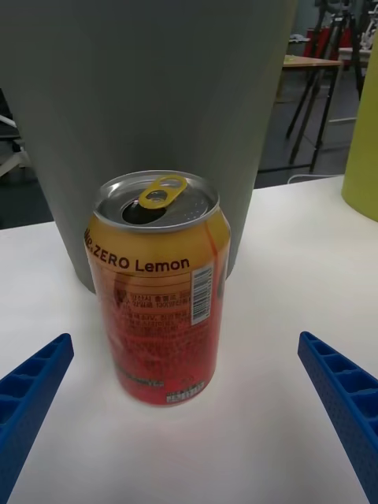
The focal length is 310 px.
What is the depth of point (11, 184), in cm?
204.8
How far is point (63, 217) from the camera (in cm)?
21.5
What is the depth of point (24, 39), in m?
0.137
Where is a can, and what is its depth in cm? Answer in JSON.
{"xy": [157, 263], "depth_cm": 11.7}
